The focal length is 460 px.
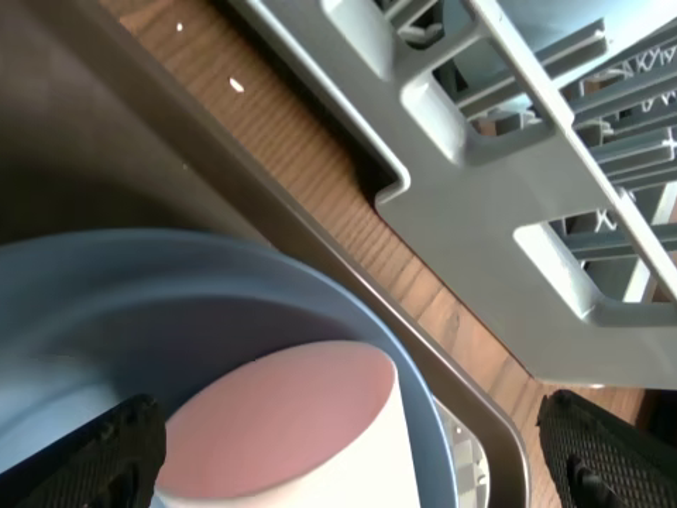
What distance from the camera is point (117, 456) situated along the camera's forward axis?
79 millimetres

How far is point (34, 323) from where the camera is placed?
4.99 inches

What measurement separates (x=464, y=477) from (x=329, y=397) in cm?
13.3

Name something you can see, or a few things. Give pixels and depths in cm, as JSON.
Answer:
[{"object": "blue plate", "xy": [37, 325], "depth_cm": 12.8}, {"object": "pink cup", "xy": [282, 415], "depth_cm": 13.6}]

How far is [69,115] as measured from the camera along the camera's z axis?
158 millimetres

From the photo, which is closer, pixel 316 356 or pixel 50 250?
pixel 50 250

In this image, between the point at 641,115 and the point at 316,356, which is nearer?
the point at 316,356

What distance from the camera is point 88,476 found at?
71 mm

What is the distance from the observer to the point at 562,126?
0.133m

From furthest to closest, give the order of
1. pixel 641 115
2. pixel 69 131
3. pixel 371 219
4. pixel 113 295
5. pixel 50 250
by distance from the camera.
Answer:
pixel 641 115, pixel 371 219, pixel 69 131, pixel 113 295, pixel 50 250

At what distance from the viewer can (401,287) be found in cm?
22.2

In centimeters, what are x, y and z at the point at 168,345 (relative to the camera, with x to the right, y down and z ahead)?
(-5.7, 3.1, 15.5)

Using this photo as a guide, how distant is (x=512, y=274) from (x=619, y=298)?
112mm

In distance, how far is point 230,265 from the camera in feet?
0.468

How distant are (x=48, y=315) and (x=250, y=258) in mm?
57

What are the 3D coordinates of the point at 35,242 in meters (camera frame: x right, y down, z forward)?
(-0.071, -0.003, 0.109)

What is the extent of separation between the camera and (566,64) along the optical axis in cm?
17.3
